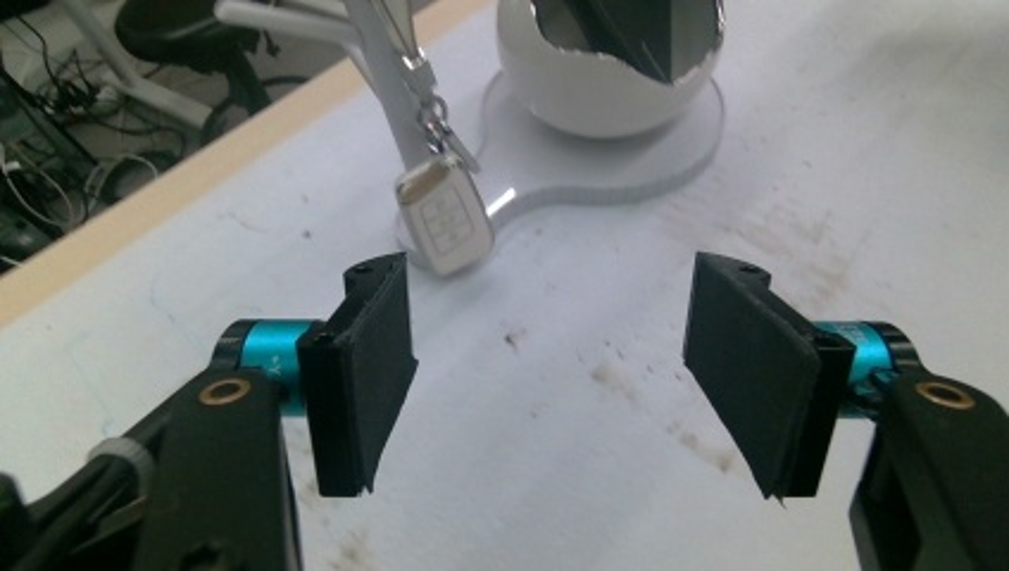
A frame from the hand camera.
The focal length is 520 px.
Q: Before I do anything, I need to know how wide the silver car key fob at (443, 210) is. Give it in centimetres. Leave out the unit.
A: 4.1
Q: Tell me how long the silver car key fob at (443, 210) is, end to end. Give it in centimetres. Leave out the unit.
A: 6.0
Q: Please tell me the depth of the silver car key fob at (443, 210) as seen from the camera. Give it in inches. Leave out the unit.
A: 10.6
